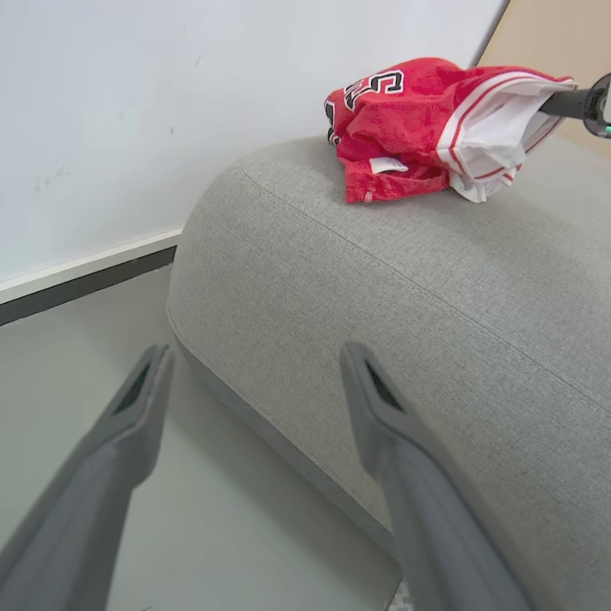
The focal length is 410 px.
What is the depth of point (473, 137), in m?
0.359
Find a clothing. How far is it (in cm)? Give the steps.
Pixel: (436, 124)
Edge pixels: (328, 130), (552, 129)
Span in the image = √((552 - 328)² + (130 - 129)²) = 224 px
Actual span ≈ 19.7 cm
Depth = focal length · actual span / span in the image = 410 · 19.7 / 224 = 36.1 cm
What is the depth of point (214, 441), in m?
0.550
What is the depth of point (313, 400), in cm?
39.9
